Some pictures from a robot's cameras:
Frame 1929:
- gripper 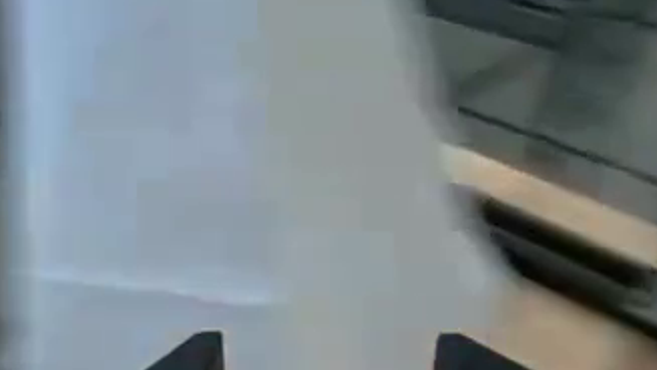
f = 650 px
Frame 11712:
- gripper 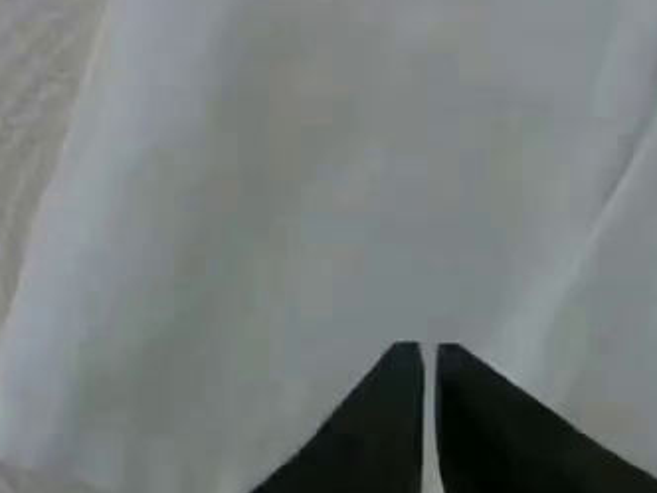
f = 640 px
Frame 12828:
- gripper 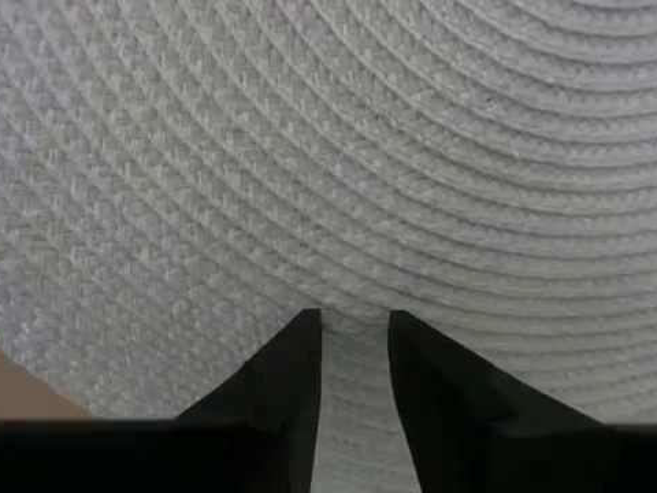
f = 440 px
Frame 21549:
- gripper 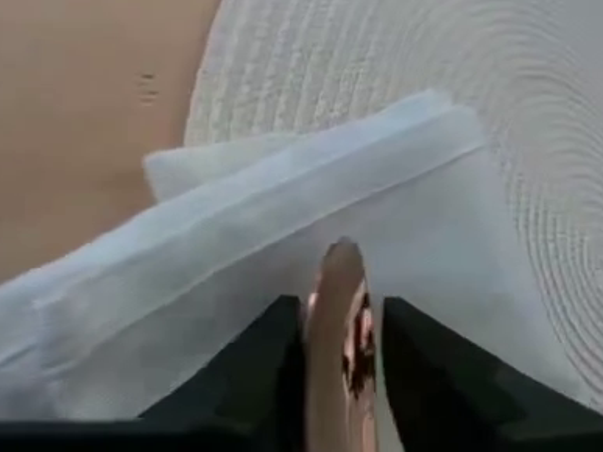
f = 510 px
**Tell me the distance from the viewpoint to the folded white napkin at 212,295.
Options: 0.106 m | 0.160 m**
0.106 m

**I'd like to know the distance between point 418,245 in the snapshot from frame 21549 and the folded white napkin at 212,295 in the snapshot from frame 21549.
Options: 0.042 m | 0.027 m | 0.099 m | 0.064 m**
0.064 m

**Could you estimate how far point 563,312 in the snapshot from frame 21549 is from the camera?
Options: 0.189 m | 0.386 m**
0.189 m

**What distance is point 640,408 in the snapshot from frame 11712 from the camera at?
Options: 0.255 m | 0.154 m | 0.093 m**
0.154 m

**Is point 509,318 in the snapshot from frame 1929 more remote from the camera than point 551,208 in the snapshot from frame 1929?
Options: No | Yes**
No

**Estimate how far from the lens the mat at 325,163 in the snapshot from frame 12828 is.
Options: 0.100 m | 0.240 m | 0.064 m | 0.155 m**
0.100 m

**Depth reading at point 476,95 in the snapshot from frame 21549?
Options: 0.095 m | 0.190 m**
0.190 m

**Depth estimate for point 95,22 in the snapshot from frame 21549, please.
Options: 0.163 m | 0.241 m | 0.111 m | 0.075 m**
0.111 m

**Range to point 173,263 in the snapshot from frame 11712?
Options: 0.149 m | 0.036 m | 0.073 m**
0.149 m

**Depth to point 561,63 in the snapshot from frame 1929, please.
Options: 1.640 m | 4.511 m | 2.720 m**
2.720 m

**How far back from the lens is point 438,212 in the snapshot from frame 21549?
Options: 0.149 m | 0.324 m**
0.149 m

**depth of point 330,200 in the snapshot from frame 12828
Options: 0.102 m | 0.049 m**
0.102 m

